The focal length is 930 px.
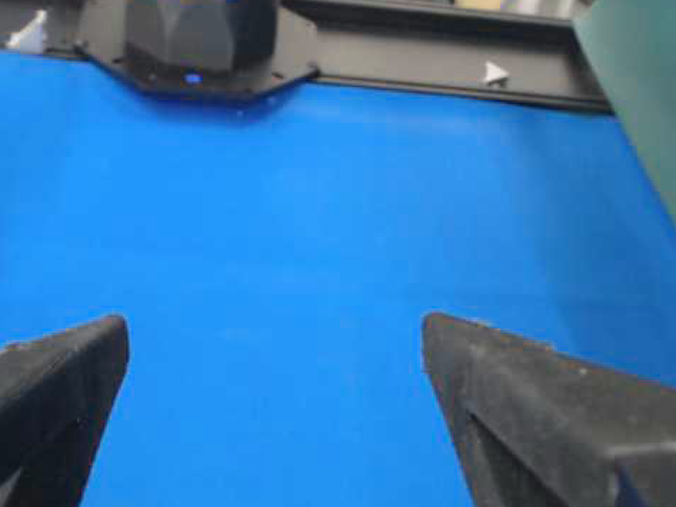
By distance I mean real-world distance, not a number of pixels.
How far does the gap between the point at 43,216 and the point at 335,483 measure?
0.27 metres

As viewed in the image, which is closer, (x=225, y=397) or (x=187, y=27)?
(x=225, y=397)

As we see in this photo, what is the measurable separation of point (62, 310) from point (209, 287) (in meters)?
0.09

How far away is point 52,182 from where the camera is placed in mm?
621

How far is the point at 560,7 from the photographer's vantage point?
2287 millimetres

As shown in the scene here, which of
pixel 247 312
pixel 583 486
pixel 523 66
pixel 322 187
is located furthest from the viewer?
pixel 523 66

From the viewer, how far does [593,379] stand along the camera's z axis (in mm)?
117

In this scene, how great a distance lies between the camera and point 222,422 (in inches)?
19.07

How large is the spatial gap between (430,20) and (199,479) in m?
0.58

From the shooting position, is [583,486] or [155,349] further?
[155,349]

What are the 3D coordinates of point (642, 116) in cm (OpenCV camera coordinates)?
(24.6, -11.1, 77.2)

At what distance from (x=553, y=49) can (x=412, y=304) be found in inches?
16.76

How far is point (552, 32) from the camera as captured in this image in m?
0.92

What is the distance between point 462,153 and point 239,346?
0.28 meters

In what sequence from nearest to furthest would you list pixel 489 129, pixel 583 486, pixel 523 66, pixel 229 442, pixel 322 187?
pixel 583 486 → pixel 229 442 → pixel 322 187 → pixel 489 129 → pixel 523 66

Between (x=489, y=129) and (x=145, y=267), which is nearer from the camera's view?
(x=145, y=267)

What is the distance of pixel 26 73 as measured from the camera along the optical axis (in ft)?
2.36

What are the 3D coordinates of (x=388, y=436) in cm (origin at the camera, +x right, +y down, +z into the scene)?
(2.7, 9.8, 49.8)

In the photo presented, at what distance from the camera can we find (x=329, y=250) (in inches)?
24.18

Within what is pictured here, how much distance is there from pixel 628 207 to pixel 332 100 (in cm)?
24.3

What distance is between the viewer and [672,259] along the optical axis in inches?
26.21

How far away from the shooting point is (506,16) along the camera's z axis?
3.001ft

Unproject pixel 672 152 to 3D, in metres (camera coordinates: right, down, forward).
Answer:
(0.252, -0.076, 0.719)
